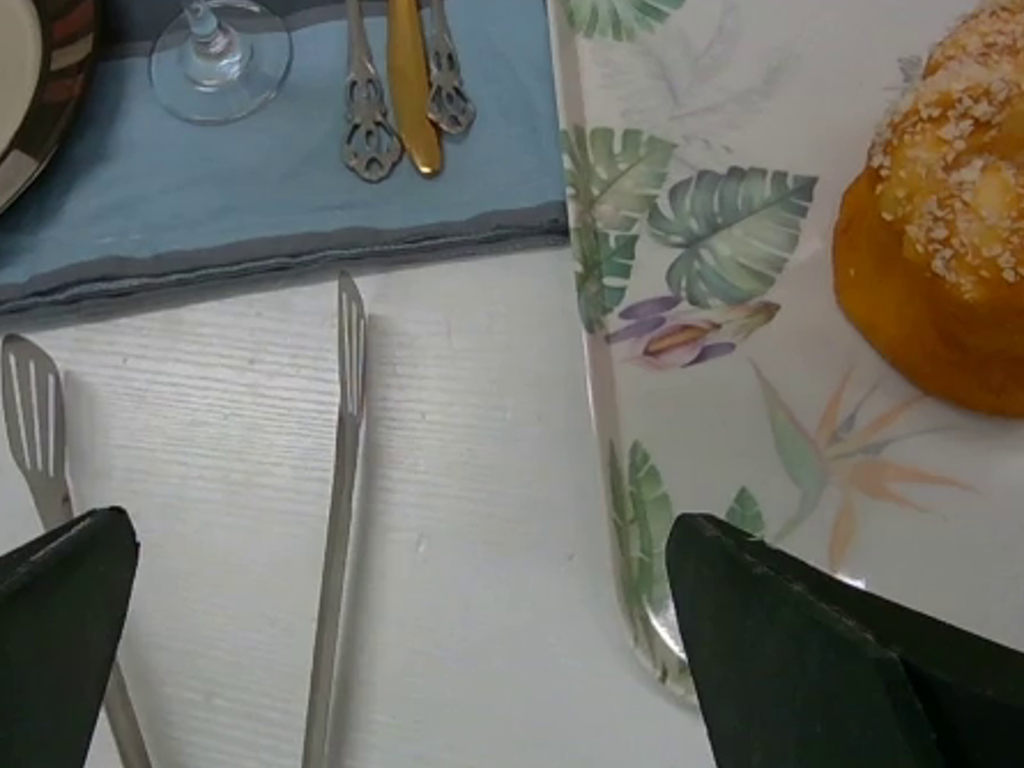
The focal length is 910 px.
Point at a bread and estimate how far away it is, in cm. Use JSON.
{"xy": [988, 224], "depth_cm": 24.6}
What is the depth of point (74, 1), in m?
0.397
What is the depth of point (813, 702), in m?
0.096
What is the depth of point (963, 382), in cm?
29.7
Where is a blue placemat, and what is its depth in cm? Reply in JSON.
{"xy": [155, 203], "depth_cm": 37.8}
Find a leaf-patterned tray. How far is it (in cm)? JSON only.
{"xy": [749, 5], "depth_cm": 37.0}
